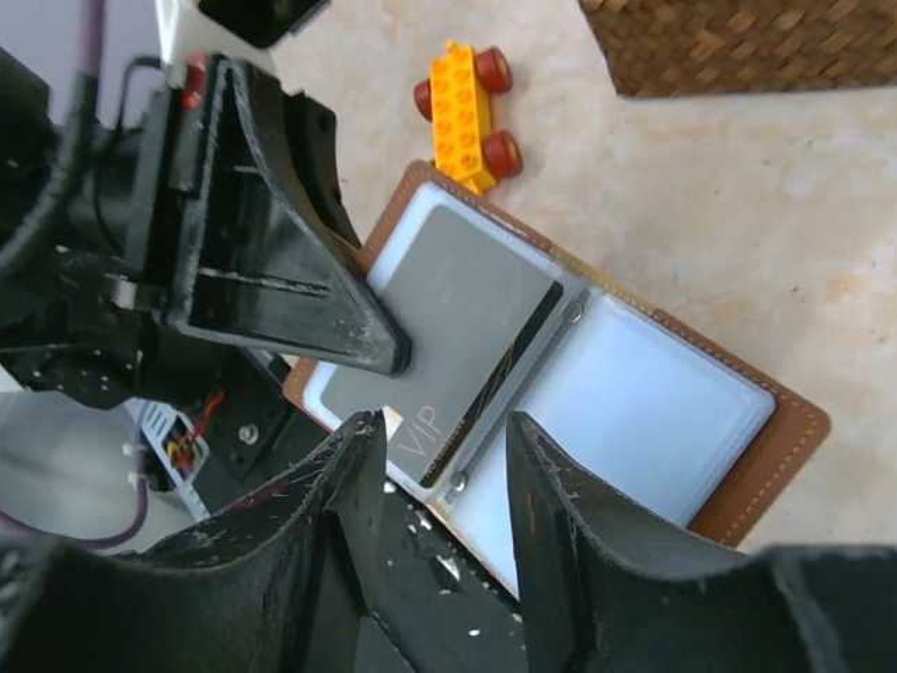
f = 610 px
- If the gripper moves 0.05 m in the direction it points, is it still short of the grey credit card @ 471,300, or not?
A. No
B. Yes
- B
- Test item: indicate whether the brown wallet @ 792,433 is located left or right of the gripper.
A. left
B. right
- B
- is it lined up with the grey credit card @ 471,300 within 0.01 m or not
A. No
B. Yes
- A
